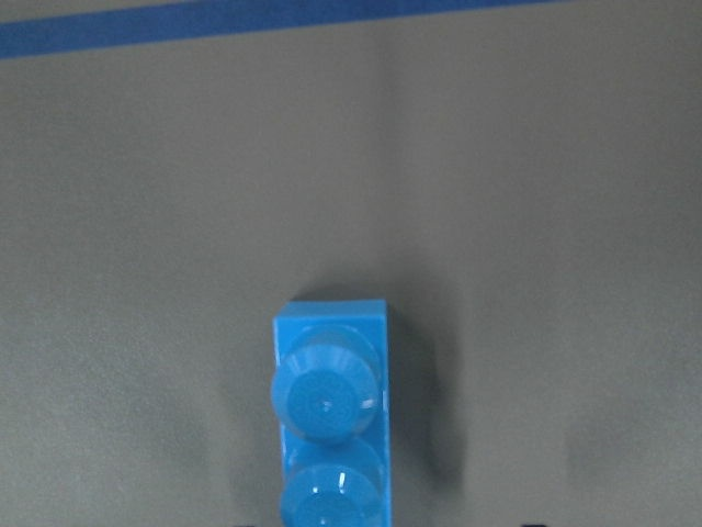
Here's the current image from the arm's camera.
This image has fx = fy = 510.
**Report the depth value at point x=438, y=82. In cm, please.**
Its depth is about 14.8 cm.

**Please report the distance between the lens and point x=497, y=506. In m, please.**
Depth: 0.170 m.

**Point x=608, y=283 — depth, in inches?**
I'd estimate 6.1 in.

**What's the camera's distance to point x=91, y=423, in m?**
Roughly 0.173 m.

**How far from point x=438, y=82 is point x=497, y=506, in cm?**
13.7 cm

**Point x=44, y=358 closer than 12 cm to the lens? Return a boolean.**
False

